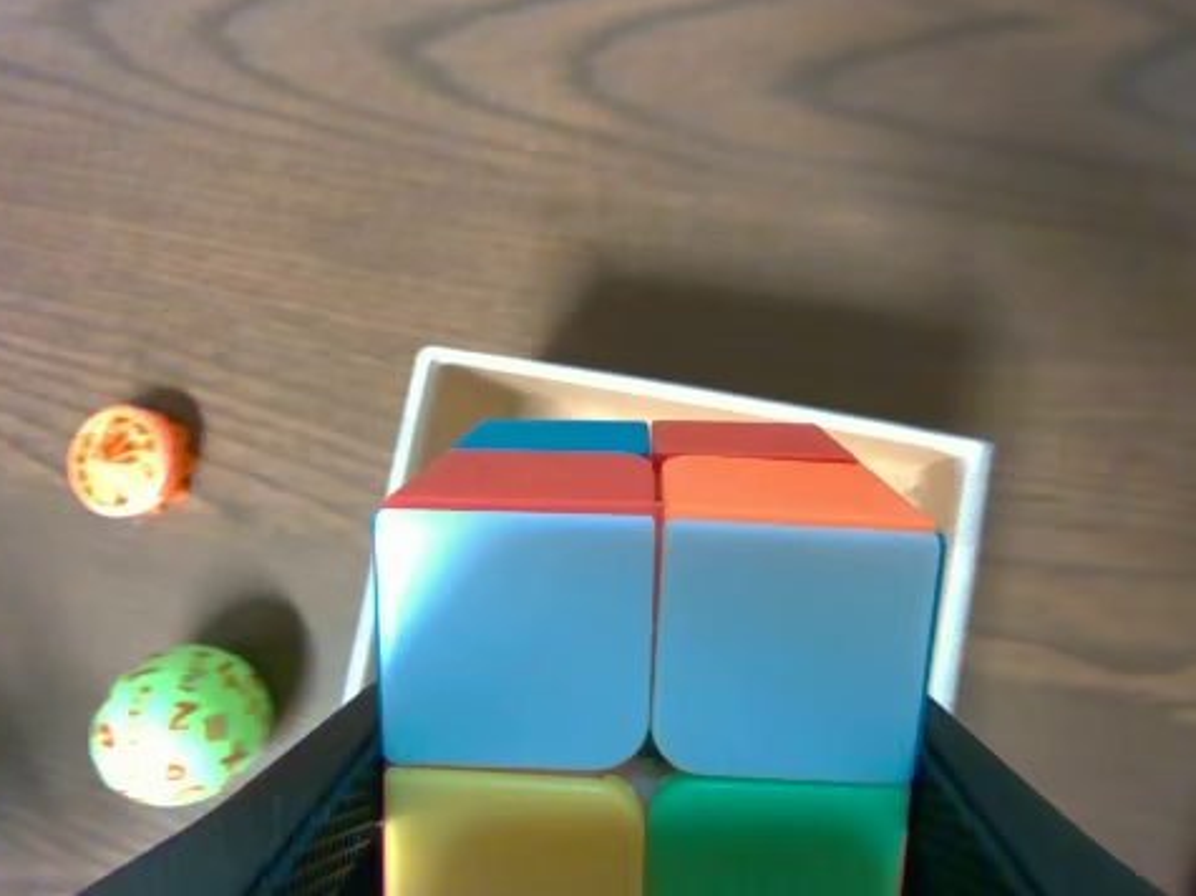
A hand reaching in from which edge of the photo is more likely to knock the orange blob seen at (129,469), right or left?
Answer: Left
Which side of the colour cube seen at (660,582), left or right in the camera view, faces away from the orange blob?
Answer: Right
If you cut the photo in half but wanted to keep the green ball, which half would you keep, left or right?
Answer: Left
Does dragging the green ball leftward take it away from the middle of the image?
Answer: Yes
